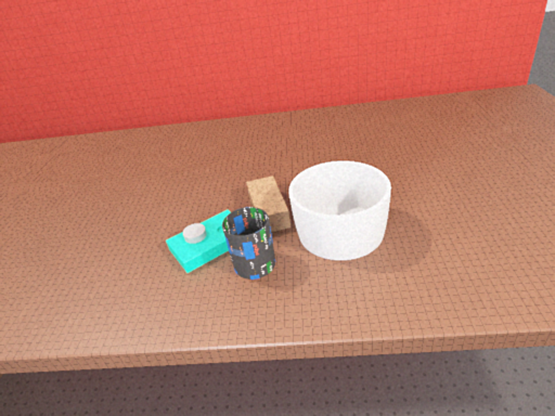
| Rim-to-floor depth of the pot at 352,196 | 0.07 metres |
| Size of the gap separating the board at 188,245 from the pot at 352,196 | 0.07 metres |
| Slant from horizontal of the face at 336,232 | 87 degrees |
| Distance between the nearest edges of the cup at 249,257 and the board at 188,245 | 0.02 metres |
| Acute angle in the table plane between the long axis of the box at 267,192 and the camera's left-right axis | 77 degrees |
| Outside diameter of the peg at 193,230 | 0.03 metres |
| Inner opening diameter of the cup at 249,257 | 0.06 metres |
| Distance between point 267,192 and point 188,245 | 0.14 metres |
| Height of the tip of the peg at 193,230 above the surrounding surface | 0.01 metres |
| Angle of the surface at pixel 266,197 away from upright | 90 degrees |
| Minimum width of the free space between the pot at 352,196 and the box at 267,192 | 0.01 metres |
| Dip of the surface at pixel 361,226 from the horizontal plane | 88 degrees |
